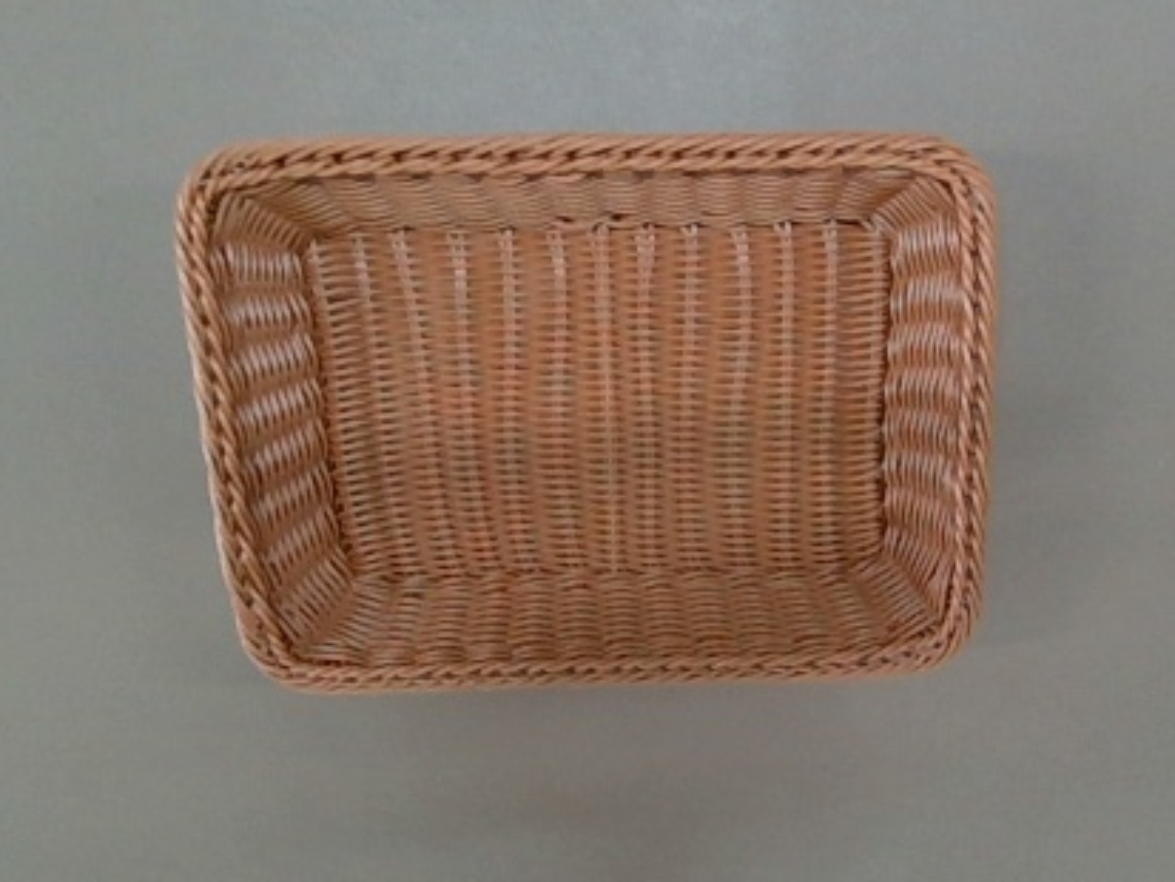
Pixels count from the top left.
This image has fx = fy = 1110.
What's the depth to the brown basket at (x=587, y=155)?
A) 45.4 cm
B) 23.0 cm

A

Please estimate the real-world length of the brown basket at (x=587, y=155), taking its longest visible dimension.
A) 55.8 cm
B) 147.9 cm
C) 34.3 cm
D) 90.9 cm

C

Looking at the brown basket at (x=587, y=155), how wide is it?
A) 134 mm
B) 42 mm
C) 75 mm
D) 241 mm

D

